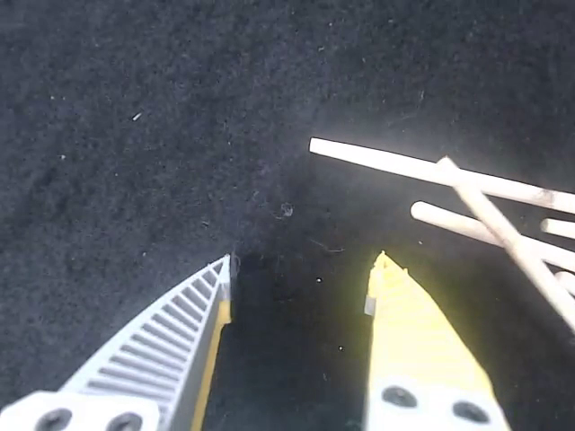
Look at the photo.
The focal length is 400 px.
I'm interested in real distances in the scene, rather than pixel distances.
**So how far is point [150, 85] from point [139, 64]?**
Around 6 mm.

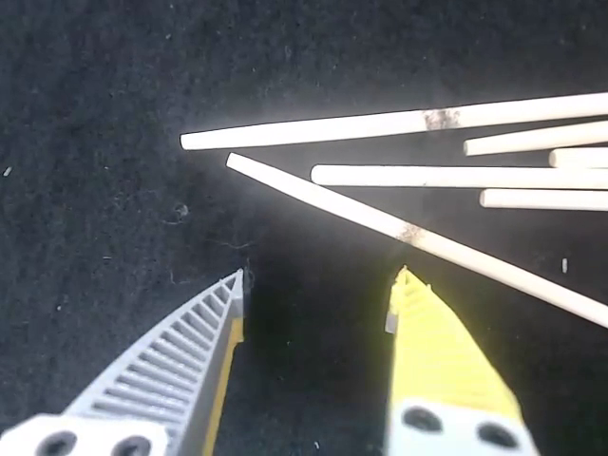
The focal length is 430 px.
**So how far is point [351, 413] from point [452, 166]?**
Around 67 mm.

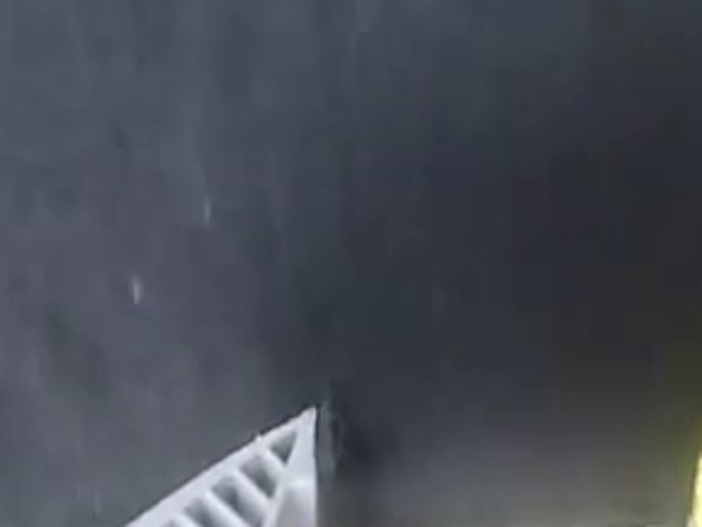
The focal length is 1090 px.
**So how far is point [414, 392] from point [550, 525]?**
Around 24 mm.

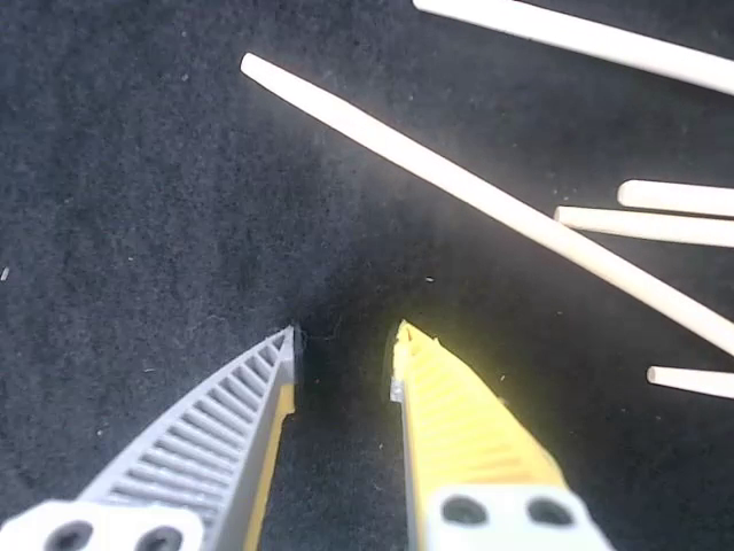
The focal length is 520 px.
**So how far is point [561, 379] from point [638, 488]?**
Around 30 mm.

